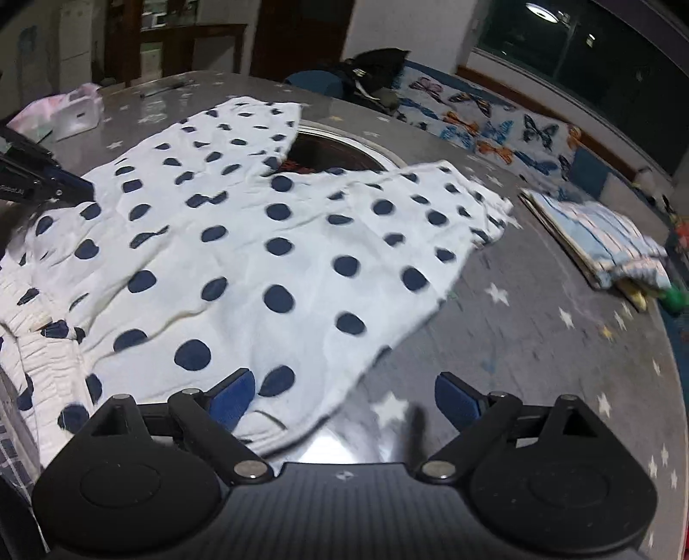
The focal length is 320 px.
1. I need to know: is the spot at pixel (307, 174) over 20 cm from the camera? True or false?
true
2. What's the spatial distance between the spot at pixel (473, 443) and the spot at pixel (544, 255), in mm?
347
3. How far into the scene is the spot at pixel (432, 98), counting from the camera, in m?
1.556
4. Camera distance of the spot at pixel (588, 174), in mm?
1395
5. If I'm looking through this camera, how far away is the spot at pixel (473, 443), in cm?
6.5
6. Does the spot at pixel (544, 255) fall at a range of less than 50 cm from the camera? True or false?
true
